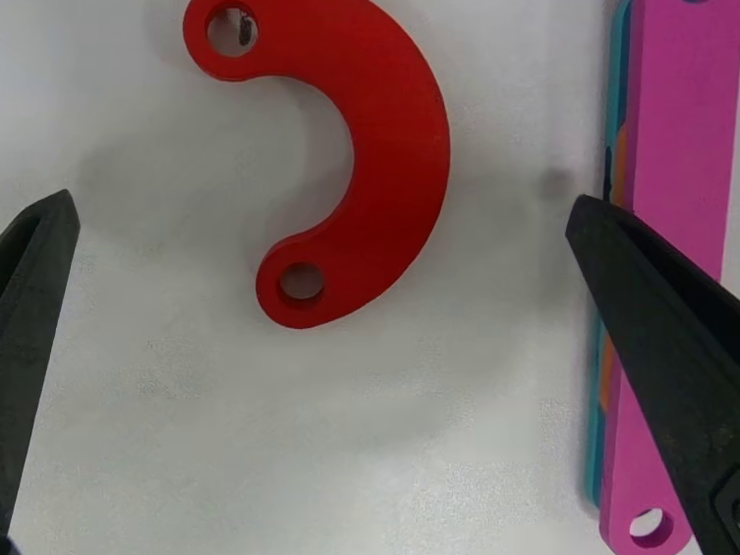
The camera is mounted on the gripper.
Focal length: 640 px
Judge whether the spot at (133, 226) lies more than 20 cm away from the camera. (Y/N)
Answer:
N
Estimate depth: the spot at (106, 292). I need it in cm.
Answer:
roughly 12.7 cm
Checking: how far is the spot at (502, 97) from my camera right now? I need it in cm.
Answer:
roughly 13.2 cm
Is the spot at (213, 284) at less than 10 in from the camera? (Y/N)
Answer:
Y
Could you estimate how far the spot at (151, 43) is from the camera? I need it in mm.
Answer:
roughly 117 mm
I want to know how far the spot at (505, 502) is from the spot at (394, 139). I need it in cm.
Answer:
roughly 8.9 cm
